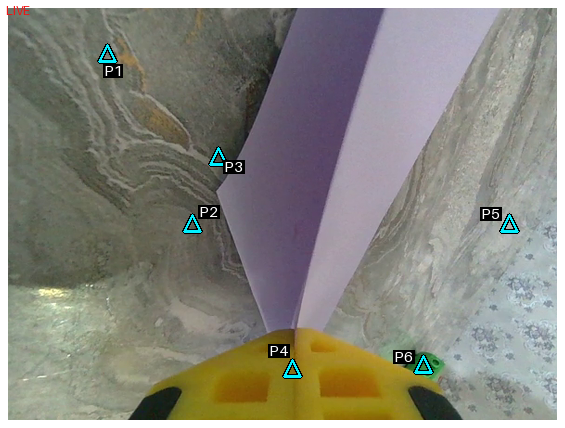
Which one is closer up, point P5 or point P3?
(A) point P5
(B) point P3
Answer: B
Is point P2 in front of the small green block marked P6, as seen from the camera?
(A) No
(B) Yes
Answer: B
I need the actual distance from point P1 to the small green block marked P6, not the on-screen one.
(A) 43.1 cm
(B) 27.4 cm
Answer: A
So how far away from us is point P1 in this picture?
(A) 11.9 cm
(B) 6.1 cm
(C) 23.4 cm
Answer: B
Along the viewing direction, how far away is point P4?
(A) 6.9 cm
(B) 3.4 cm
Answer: A
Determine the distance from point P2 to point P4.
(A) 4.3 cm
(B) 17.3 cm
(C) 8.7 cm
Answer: A
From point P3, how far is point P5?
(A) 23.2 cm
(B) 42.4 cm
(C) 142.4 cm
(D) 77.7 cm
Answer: B
